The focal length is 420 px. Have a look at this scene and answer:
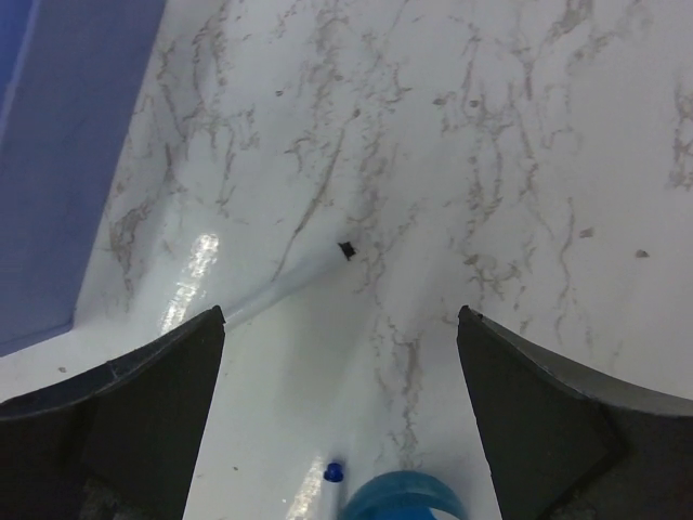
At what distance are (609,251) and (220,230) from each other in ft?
0.601

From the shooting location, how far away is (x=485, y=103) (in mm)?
195

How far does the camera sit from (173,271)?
199 mm

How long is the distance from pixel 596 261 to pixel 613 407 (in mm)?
156

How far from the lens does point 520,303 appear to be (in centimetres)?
19.9

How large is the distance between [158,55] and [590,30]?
200 mm

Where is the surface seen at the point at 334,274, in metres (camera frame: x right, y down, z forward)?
(-0.005, 0.006, 0.199)

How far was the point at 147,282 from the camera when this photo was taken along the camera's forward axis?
20.0 cm

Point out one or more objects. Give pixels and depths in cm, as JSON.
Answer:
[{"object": "blue-tipped pen", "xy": [334, 472], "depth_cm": 19.7}, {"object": "violet-blue tray", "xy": [65, 163], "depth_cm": 15.8}, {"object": "round blue pot", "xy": [406, 502], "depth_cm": 18.1}, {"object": "thin white pen", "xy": [276, 290], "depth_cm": 19.7}]

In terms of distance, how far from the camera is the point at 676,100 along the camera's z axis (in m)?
0.195

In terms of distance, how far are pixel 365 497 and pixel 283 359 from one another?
0.241 feet

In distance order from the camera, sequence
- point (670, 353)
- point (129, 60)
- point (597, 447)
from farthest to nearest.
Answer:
point (670, 353) > point (129, 60) > point (597, 447)

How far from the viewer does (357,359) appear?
20.1 cm

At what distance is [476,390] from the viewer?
0.127 m

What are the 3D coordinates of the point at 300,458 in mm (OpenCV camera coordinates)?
(-21, 95, 203)

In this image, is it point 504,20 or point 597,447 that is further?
point 504,20

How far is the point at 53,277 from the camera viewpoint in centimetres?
17.5

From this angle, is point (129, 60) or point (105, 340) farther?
point (105, 340)
